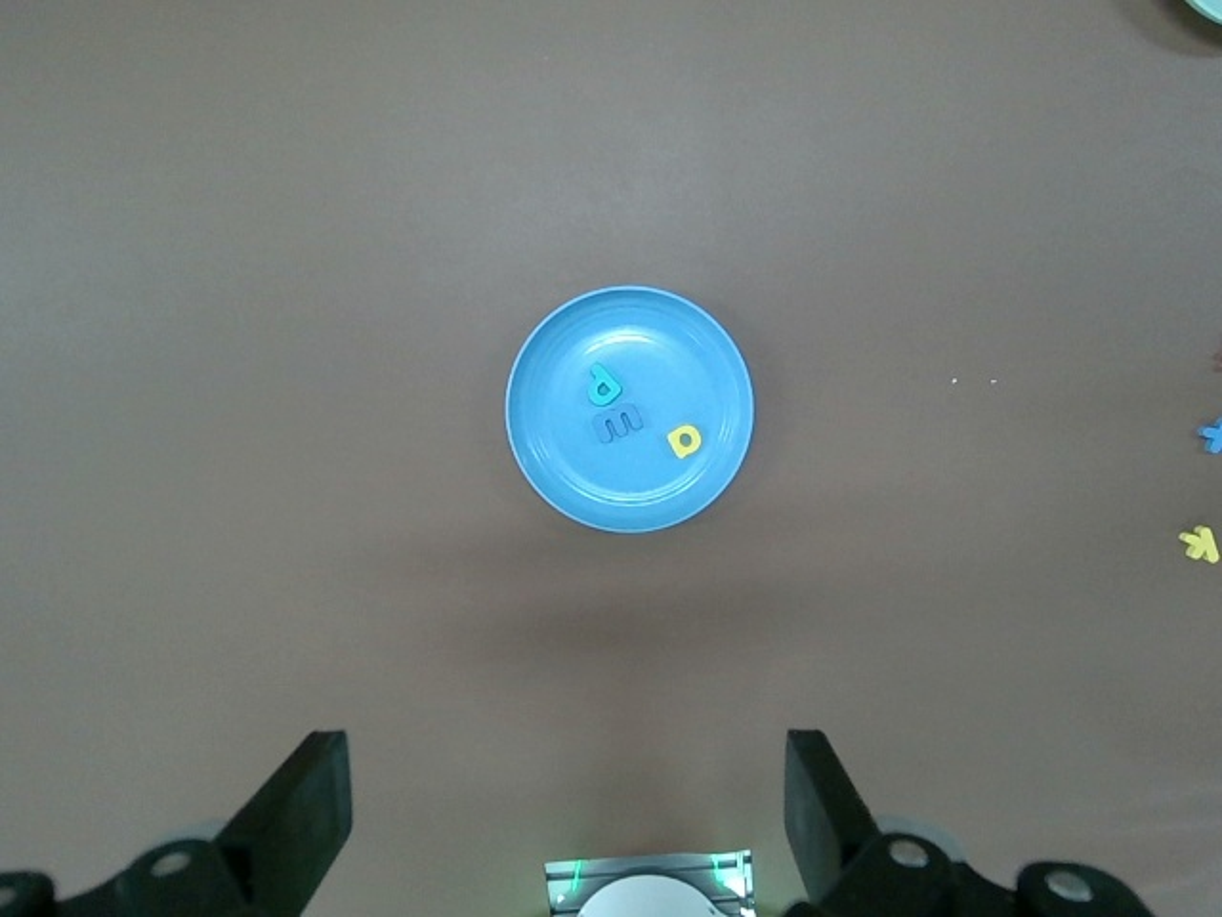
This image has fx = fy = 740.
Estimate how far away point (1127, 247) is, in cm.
58.6
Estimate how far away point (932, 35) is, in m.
0.558
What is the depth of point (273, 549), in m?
0.640
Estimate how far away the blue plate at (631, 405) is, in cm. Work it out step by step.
Real span ~ 19.7 cm
Opposite edges: (506, 409), (753, 409)
Apparent span = 753 - 506 = 247 px
Distance = focal length * real span / apparent span = 740 * 19.7 / 247 = 59.0 cm
